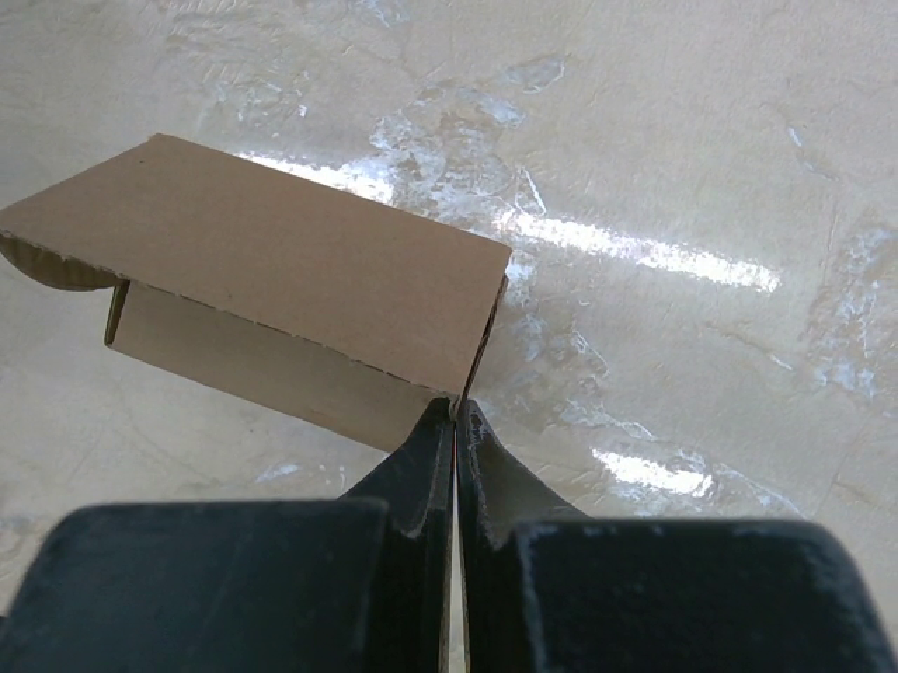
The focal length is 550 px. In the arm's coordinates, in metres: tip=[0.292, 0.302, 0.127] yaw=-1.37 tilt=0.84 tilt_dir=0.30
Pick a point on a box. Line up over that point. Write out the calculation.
Box: pixel (338, 309)
Where the gripper would land: (482, 372)
Error right in the image ~ -0.024 m
Error up in the image ~ 0.027 m
Image right, in the arm's axes = (cos(yaw), sin(yaw)) = (cos(-1.37), sin(-1.37)) = (0.199, -0.980)
Image up, in the arm's axes = (-sin(yaw), cos(yaw)) = (0.980, 0.199)
Move = error right * image right + error up * image up = -0.024 * (0.199, -0.980) + 0.027 * (0.980, 0.199) = (0.022, 0.029) m
New position = tip + move = (0.292, 0.302) + (0.022, 0.029) = (0.314, 0.331) m
Length of the move = sqrt(0.022**2 + 0.029**2) = 0.036 m
Lined up already (within 0.02 m)? 0.036 >= 0.02, so no
